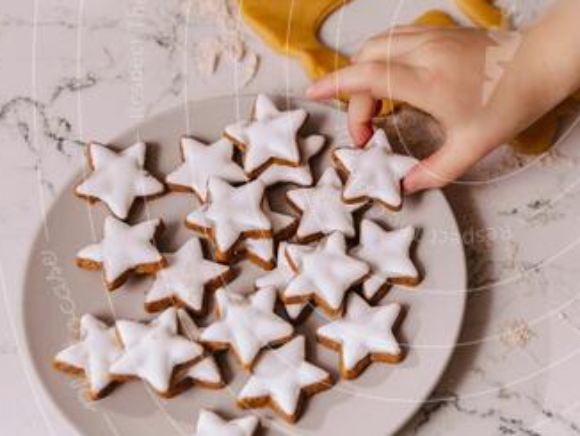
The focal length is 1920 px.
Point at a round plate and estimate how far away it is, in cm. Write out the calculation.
Position in the image: (175, 419)
Endpoints: (25, 301), (452, 347)
Apparent size = √((452 − 25)² + (347 − 301)²) = 429 px
Real size ≈ 20.4 cm
Distance from the camera = focal length × real size ÷ apparent size = 1920 × 20.4 ÷ 429 = 91.3 cm
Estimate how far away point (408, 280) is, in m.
0.93
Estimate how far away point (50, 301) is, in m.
0.92
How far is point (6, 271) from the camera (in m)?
0.95
